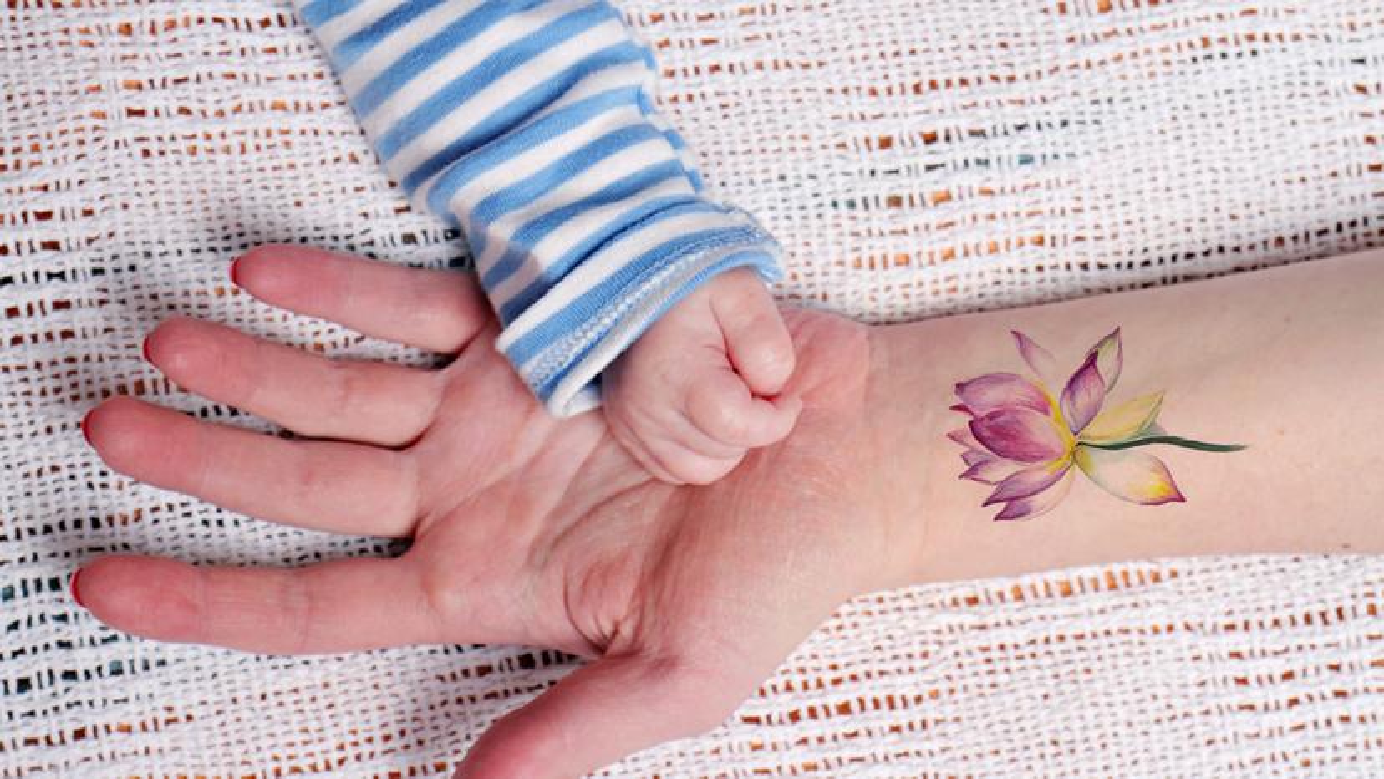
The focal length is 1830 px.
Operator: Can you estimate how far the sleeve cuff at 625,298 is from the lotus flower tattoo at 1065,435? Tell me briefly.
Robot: Estimated: 10.1 centimetres.
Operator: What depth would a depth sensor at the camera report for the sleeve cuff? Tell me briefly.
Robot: Close to 38.9 centimetres.
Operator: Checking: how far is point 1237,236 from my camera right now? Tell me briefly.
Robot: 43.3 centimetres.
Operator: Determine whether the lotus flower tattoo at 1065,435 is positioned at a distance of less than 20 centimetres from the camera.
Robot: nope
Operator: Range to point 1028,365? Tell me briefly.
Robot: Approximately 41.0 centimetres.
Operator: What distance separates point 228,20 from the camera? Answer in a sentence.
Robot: I'd estimate 42.9 centimetres.
